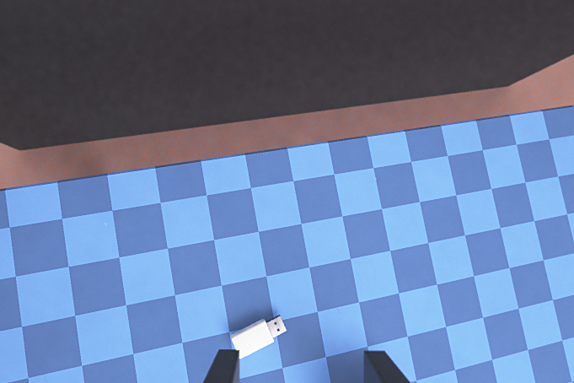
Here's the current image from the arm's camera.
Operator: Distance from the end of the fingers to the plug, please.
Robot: about 15.0 centimeters
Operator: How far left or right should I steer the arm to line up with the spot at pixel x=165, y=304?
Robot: 9.0 centimeters left
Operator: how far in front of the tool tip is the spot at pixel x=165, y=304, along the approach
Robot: about 14.2 centimeters
